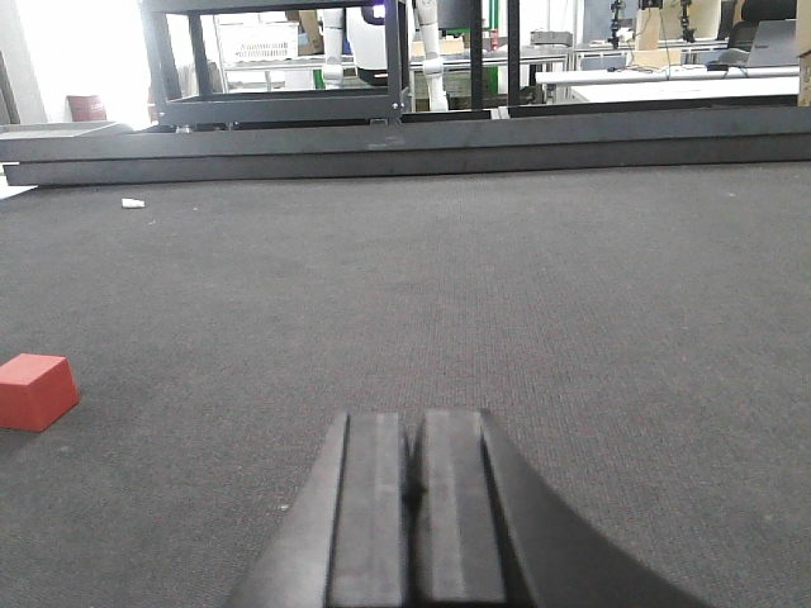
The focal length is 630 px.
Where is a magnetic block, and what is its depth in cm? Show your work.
Position in the image: (36, 389)
Opposite edges: (39, 355), (39, 431)
Size in the image = 431 - 355 = 76 px
Actual size ≈ 4.9 cm
Depth = focal length × actual size / size in the image = 630 × 4.9 / 76 = 40.6 cm
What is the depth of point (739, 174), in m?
0.85
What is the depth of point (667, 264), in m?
0.58
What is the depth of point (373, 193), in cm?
89.7
